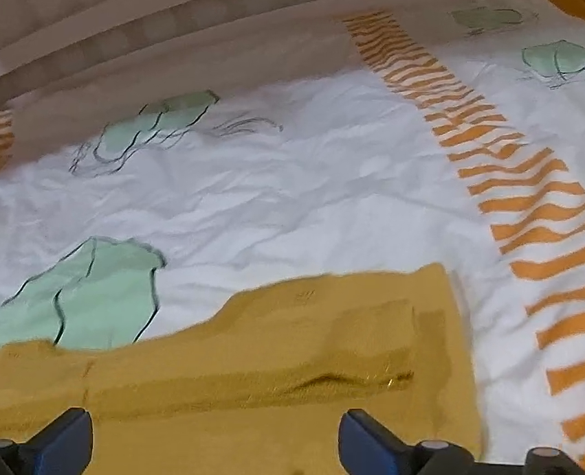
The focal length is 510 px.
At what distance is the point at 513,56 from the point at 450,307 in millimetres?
514

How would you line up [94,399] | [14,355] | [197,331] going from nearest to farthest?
[94,399] → [197,331] → [14,355]

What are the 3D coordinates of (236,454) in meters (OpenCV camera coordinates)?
(-0.026, 0.105, 0.233)

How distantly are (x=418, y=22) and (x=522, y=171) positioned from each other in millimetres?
565

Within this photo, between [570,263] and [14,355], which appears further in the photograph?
[14,355]

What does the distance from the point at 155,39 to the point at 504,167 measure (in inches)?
35.68

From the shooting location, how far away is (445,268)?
326 millimetres

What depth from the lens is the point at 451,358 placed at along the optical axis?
252 mm

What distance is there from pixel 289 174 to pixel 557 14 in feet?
2.155

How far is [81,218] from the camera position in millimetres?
584

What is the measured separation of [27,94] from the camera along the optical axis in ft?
3.588

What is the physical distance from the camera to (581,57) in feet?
1.927

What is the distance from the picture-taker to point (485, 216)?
1.186 ft

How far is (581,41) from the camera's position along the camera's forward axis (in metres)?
0.636

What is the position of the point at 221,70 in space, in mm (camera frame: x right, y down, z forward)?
(-124, -314, 917)

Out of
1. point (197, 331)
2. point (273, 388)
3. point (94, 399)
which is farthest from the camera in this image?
point (197, 331)

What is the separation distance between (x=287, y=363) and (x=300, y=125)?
1.328 ft

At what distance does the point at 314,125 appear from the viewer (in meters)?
0.596

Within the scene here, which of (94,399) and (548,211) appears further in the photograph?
(548,211)

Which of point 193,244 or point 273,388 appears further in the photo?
point 193,244

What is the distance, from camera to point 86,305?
0.392 meters

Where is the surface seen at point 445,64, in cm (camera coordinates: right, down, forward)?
(22.0, -24.7, 67.7)

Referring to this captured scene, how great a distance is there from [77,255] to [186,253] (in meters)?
0.149
